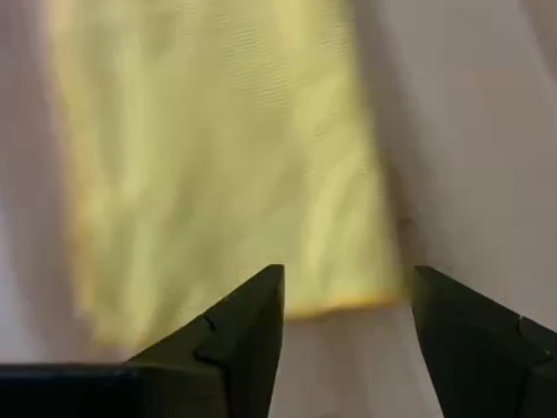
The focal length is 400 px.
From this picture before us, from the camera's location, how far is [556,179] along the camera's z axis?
0.541 ft

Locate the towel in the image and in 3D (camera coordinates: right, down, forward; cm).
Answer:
(216,150), at (-2.8, -2.7, 19.3)

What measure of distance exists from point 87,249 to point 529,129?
0.694 feet

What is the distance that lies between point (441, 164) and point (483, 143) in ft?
0.069

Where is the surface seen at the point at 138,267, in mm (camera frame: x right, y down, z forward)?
(-65, 27, 194)

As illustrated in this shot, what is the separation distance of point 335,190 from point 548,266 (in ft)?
0.324

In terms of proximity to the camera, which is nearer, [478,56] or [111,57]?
[478,56]

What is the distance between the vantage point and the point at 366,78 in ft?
0.603

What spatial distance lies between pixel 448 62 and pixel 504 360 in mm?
155

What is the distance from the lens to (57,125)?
20.8cm

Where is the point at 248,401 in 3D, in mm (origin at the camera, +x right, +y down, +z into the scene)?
(-5, 34, 70)

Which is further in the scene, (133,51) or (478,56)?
(133,51)

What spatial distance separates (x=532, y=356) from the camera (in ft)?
0.186

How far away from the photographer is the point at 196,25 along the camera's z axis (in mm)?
200

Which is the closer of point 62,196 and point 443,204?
point 443,204

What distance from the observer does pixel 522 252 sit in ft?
0.541

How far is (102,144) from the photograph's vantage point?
7.98 inches

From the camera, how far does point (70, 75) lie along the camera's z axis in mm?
209
